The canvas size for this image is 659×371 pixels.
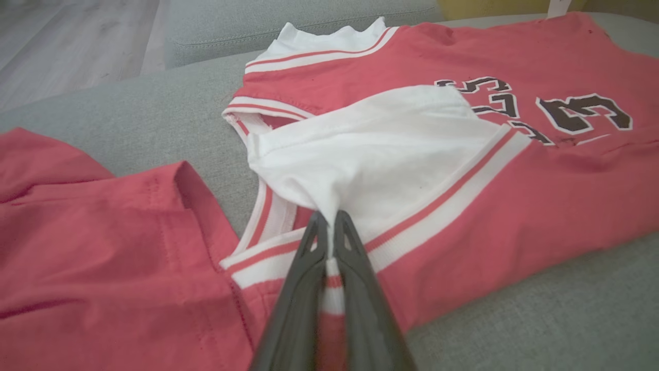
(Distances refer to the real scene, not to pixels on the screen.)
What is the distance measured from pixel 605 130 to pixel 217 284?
263mm

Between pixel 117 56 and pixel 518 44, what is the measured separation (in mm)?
1537

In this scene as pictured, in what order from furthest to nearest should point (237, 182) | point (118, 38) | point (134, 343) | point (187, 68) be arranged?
1. point (118, 38)
2. point (187, 68)
3. point (237, 182)
4. point (134, 343)

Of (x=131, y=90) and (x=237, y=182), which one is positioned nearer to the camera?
(x=237, y=182)

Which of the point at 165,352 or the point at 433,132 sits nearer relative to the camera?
the point at 165,352

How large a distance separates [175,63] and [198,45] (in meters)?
0.054

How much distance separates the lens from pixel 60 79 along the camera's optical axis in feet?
3.300

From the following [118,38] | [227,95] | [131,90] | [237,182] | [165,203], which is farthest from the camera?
[118,38]

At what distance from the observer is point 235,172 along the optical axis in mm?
159

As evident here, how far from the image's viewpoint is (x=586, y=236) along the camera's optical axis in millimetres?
113

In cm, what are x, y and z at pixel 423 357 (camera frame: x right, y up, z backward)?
(4.0, -6.8, -10.4)

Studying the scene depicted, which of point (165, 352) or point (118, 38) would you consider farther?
point (118, 38)

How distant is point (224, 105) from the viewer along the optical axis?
20.5cm

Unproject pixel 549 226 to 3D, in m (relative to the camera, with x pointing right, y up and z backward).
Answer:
(0.103, -0.014, -0.114)

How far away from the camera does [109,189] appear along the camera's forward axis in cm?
12.5

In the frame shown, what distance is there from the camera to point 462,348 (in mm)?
106

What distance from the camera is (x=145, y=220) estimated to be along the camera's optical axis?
0.122 metres

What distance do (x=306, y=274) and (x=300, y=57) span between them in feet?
0.699

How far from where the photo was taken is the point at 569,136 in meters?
0.165

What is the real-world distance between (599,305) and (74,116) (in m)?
0.399

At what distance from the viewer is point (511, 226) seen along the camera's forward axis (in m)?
0.115

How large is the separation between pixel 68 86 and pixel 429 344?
58.39 inches

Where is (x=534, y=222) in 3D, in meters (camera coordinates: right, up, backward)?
(0.095, -0.012, -0.114)
